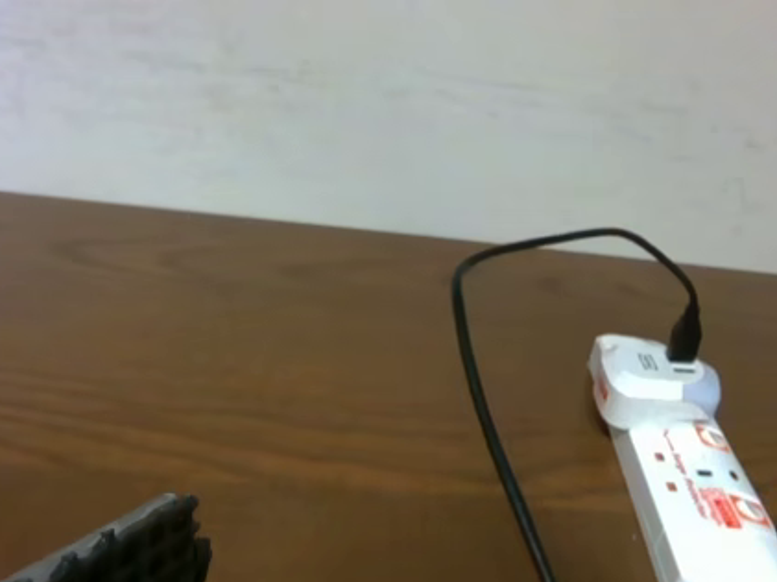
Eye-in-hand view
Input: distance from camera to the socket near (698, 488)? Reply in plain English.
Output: The distance between the lens and the socket near (698, 488) is 31.6 cm.
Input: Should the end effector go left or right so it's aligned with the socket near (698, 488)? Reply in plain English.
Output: The side of the gripper that the socket near (698, 488) is on is the right.
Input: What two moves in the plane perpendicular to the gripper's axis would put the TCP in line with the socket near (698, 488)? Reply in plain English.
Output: To center the socket near (698, 488) on the tool axis, the gripper moves 11.5 cm right and 13.7 cm down.
